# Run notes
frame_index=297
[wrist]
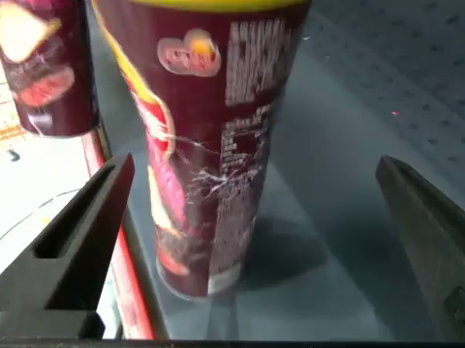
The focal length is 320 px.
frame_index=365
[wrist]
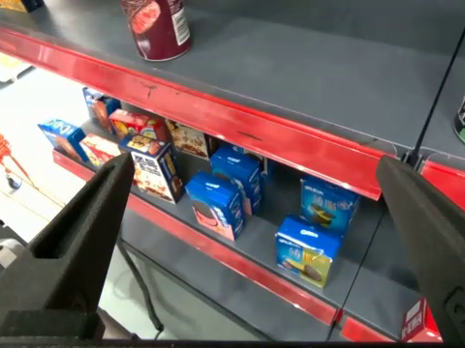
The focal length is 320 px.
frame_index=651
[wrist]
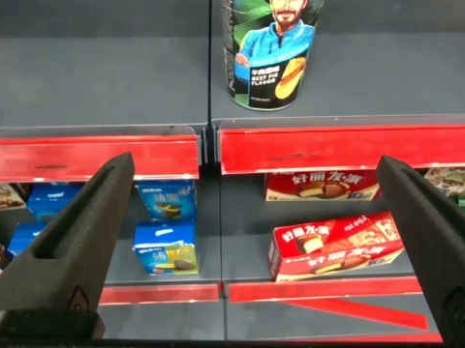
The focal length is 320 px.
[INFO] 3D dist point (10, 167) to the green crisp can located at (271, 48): 246 millimeters
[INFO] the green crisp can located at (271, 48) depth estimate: 249 millimeters
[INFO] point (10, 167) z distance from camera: 279 millimeters
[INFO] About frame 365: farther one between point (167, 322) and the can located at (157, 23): point (167, 322)
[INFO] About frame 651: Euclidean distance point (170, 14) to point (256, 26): 193 millimeters
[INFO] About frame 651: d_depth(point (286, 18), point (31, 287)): 168 millimeters
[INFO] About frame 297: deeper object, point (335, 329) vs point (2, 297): point (335, 329)
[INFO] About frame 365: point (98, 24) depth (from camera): 443 millimeters
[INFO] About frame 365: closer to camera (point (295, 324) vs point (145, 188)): point (145, 188)
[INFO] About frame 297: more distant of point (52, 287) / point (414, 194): point (414, 194)
